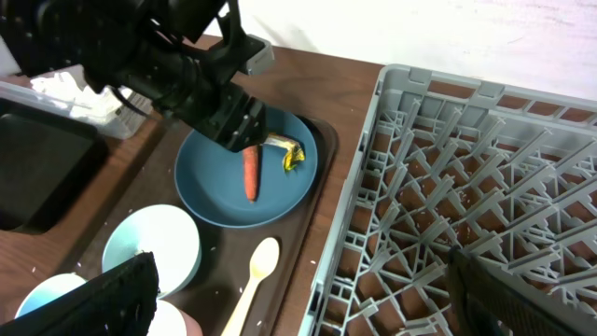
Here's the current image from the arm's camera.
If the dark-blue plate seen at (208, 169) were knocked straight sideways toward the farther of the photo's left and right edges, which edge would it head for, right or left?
right
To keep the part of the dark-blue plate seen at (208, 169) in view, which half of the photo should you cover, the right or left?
right
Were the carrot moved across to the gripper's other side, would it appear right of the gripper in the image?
yes
